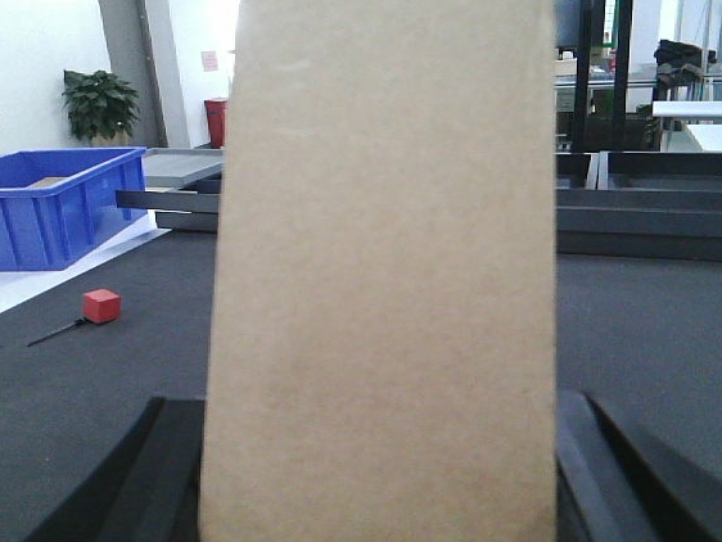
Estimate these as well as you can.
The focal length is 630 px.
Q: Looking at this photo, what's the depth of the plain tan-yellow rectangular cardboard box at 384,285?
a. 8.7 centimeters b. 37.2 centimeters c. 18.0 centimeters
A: a
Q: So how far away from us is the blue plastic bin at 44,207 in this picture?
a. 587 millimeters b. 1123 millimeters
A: b
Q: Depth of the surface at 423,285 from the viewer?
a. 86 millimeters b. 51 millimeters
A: a
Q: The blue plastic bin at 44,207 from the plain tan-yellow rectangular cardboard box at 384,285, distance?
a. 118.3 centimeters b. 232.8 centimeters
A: a
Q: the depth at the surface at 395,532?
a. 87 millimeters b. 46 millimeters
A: a
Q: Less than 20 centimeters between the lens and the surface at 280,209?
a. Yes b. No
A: a
